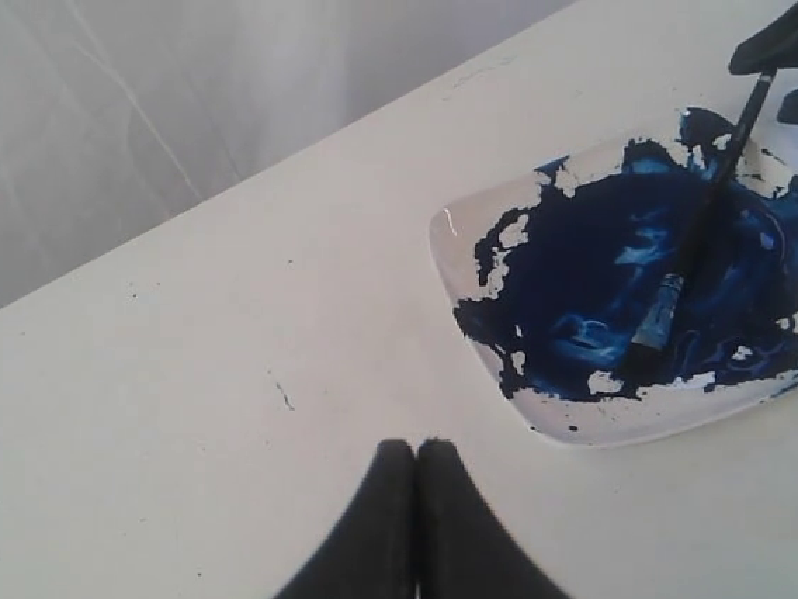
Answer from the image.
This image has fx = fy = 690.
1. After a 5 inches push forward along its pointing axis, is the end effector still shy of the plate @ x=590, y=421? Write 1 for yes and 0 for no.
1
2. Operator check: the plate @ x=590, y=421 left or right of TCP?
For the plate @ x=590, y=421, it's right.
